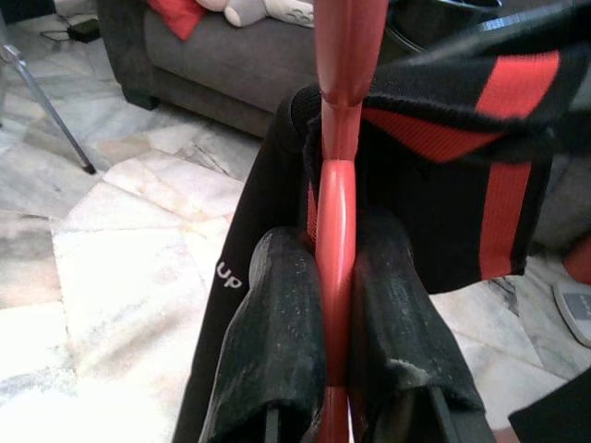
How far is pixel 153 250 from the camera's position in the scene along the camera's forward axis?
1013 mm

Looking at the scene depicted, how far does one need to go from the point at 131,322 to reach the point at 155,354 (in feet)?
0.330

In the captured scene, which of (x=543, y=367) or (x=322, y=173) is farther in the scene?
(x=543, y=367)

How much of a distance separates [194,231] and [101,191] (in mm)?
321

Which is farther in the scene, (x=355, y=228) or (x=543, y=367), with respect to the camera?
(x=543, y=367)

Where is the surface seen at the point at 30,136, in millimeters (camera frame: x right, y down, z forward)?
(-901, -284, 1232)

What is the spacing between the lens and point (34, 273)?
0.897 metres

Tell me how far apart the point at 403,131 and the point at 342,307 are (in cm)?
4.7

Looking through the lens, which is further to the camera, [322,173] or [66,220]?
[66,220]

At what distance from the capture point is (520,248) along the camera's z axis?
155 mm

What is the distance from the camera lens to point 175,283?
956 mm

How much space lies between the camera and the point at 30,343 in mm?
789

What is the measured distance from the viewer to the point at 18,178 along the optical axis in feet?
3.588

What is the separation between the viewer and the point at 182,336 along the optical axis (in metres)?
0.867

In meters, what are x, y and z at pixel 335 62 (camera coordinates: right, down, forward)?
(0.007, -0.029, 0.068)

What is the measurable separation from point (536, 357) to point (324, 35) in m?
1.290

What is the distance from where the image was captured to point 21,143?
3.935 ft
